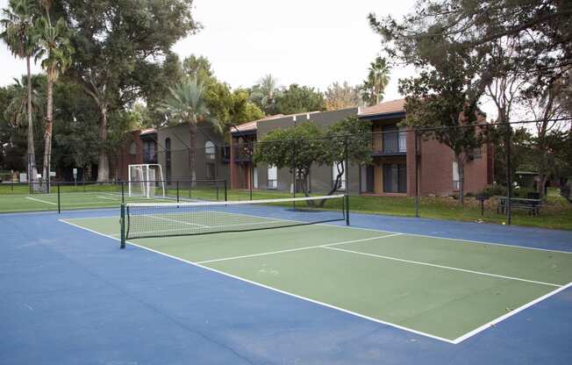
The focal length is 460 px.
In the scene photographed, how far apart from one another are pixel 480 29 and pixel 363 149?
8208 mm

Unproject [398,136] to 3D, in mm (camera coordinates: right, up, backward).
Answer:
(6487, 2650, -26266)

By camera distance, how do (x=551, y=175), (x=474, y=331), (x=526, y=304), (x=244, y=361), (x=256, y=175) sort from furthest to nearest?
(x=256, y=175), (x=551, y=175), (x=526, y=304), (x=474, y=331), (x=244, y=361)

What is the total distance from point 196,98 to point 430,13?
27.5 meters

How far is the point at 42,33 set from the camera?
99.1ft

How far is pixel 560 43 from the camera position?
11680mm

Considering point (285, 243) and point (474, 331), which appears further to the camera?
point (285, 243)

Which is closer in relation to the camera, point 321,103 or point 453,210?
point 453,210

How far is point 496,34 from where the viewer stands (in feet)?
35.2

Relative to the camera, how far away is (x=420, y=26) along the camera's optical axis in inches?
447

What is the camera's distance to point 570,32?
9.91 meters

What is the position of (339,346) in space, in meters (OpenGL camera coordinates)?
(0.50, -1.52, -4.24)

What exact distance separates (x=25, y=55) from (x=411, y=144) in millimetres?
26718

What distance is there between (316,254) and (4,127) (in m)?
49.4

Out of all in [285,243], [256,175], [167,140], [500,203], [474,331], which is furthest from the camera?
[167,140]

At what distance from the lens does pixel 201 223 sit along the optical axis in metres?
14.1

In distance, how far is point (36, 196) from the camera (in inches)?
1077

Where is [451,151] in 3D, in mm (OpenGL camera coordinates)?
(9408, 1772, -25969)

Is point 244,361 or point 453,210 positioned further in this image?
point 453,210

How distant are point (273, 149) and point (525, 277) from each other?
556 inches

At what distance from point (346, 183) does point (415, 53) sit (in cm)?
582

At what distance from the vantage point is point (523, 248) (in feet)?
31.5

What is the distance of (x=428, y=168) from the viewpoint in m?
25.7
